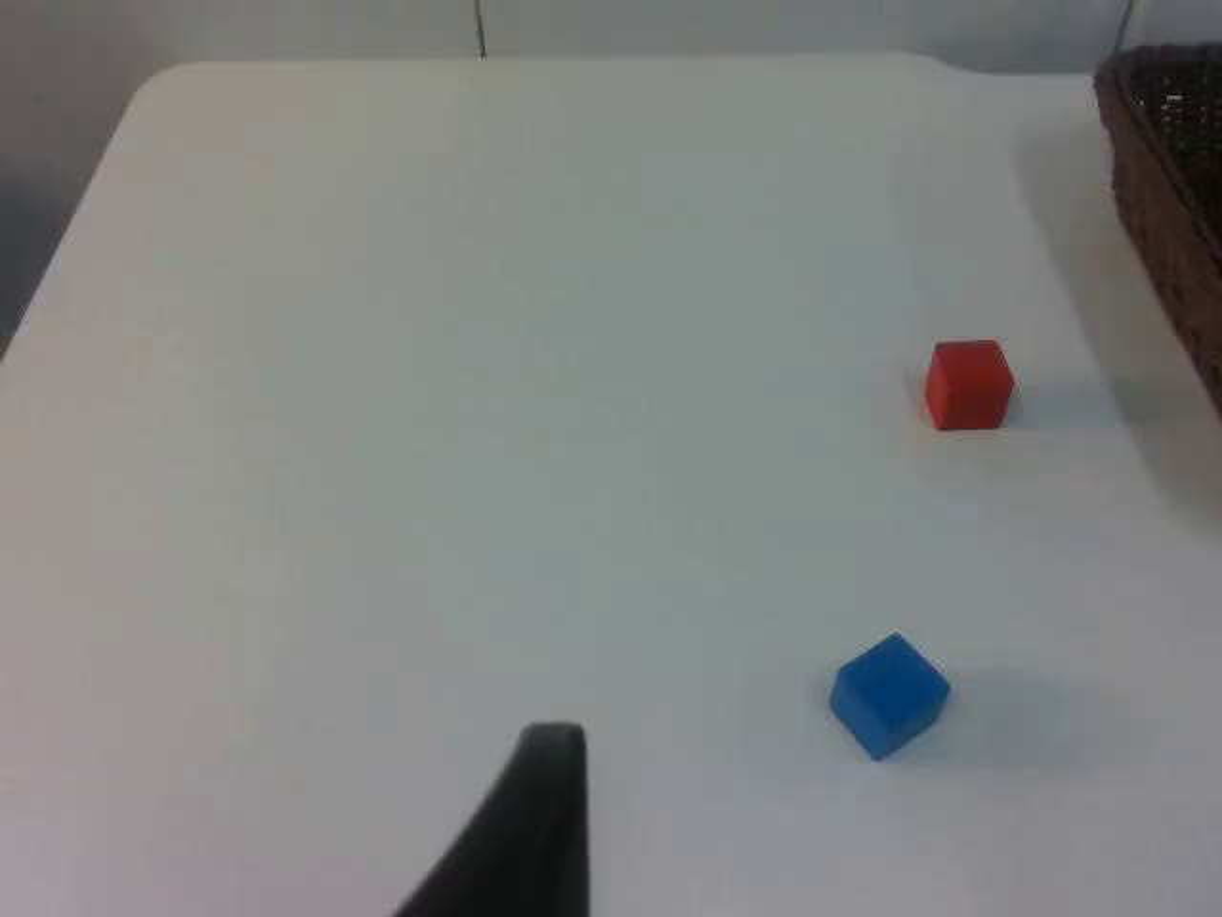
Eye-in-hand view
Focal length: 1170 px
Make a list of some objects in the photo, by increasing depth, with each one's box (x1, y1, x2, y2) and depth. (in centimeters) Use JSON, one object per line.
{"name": "blue cube", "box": [831, 634, 951, 760], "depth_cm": 41.6}
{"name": "red cube", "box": [926, 340, 1014, 430], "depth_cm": 51.3}
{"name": "brown wicker basket", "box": [1094, 44, 1222, 411], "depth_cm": 61.1}

